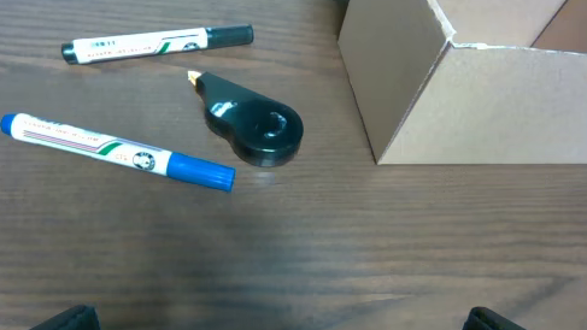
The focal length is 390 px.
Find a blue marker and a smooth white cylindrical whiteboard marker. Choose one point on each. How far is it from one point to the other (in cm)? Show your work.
Blue marker: at (42, 133), depth ~ 22.5 cm
Smooth white cylindrical whiteboard marker: at (86, 51), depth ~ 26.9 cm
Offset in the image plane ~ 6.3 cm
Depth offset = 26.9 - 22.5 = 4.4 cm
Straight-line distance = sqrt(offset in the image plane**2 + depth offset**2) = sqrt(6.3**2 + 4.4**2) = 7.7 cm
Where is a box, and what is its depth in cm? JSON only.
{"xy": [504, 64], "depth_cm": 19.6}
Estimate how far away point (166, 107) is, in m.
0.268
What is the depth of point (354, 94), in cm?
29.4
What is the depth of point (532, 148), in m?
0.263
